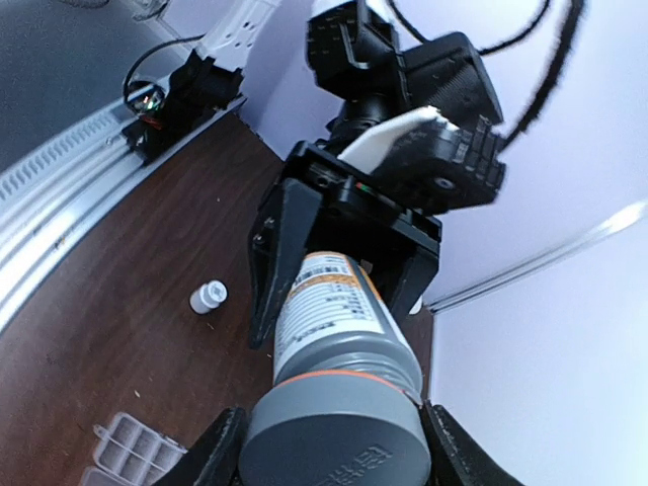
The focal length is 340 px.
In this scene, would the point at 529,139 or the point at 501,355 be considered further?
the point at 501,355

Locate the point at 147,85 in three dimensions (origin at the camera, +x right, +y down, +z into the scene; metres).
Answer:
(-0.309, -0.263, 0.487)

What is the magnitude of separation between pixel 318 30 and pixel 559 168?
608 mm

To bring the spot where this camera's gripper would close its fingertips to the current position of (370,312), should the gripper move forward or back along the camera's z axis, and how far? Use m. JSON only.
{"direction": "forward", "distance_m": 0.029}

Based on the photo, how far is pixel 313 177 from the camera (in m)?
0.175

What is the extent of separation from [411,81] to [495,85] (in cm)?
44.5

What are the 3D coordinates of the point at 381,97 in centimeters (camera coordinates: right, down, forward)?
(3.9, -10.7, 24.1)

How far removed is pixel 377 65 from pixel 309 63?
5.7 centimetres

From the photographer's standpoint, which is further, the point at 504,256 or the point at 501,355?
the point at 504,256

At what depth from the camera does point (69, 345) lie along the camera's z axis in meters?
0.272

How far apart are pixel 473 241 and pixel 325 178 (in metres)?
0.687

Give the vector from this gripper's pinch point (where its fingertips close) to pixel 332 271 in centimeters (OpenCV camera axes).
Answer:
(0.0, -4.1, 6.0)

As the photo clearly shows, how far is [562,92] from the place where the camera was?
1.651 ft

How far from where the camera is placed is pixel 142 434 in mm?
285

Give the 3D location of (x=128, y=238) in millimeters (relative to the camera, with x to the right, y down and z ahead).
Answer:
(-247, -3, 375)

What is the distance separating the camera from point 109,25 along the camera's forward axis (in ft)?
1.508

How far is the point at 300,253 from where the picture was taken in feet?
0.515

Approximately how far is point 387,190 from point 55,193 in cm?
38.9

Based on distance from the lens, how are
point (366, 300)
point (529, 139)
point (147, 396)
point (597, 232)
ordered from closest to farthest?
point (366, 300), point (147, 396), point (529, 139), point (597, 232)

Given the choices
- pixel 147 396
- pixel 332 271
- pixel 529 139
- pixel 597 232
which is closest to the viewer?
pixel 332 271

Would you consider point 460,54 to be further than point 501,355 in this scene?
No

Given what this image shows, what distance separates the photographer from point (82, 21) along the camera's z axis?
41.3 cm

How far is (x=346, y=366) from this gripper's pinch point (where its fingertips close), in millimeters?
18

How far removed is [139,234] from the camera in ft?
1.276

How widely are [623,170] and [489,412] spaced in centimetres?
59.9

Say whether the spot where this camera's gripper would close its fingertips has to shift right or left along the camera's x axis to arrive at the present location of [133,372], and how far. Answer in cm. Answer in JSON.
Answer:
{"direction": "left", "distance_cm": 21.4}

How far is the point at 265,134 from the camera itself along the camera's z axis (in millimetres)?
711
